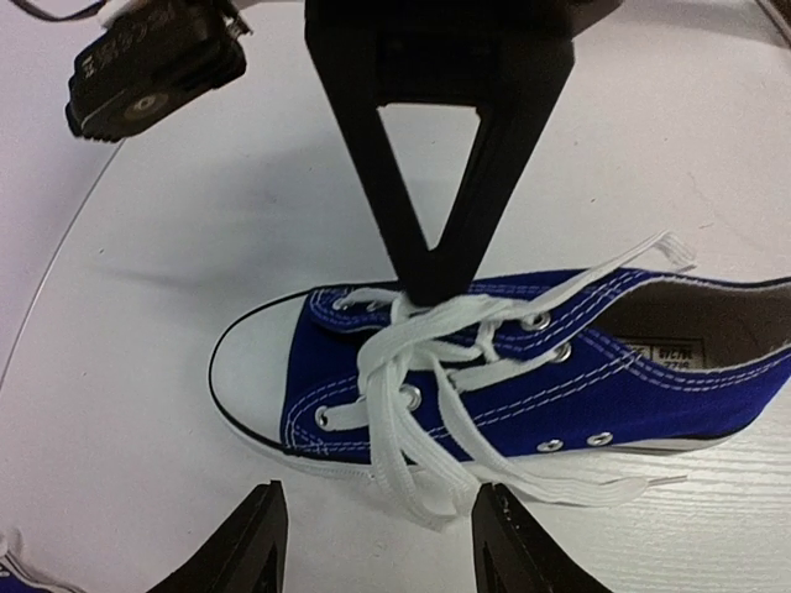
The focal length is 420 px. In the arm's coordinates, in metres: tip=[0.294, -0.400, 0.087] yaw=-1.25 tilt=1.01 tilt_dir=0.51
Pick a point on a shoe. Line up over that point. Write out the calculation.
Shoe: pixel (312, 383)
Where the gripper would land: (441, 506)
Error right in the image ≈ -0.041 m
Error up in the image ≈ 0.046 m
Image right, in the arm's axes = (cos(yaw), sin(yaw)) = (cos(-1.25), sin(-1.25)) = (0.315, -0.949)
Image up, in the arm's axes = (-sin(yaw), cos(yaw)) = (0.949, 0.315)
Move = error right × image right + error up × image up = -0.041 × (0.315, -0.949) + 0.046 × (0.949, 0.315) = (0.031, 0.053) m
Goal = tip + move = (0.294, -0.400) + (0.031, 0.053) = (0.325, -0.347) m
Distance to move = √(0.031² + 0.053²) = 0.061 m
Lined up already (within 0.02 m)? 0.061 ≥ 0.02, so no
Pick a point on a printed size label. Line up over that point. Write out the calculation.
Printed size label: pixel (674, 352)
Where the gripper would land: (441, 506)
Error right in the image ≈ 0.106 m
Error up in the image ≈ 0.048 m
Image right, in the arm's axes = (cos(yaw), sin(yaw)) = (cos(-1.25), sin(-1.25)) = (0.315, -0.949)
Image up, in the arm's axes = (-sin(yaw), cos(yaw)) = (0.949, 0.315)
Move = error right × image right + error up × image up = 0.106 × (0.315, -0.949) + 0.048 × (0.949, 0.315) = (0.079, -0.085) m
Goal = tip + move = (0.294, -0.400) + (0.079, -0.085) = (0.373, -0.485) m
Distance to move = √(0.079² + (-0.085)²) = 0.116 m
Lined up already (within 0.02 m)? 0.116 ≥ 0.02, so no
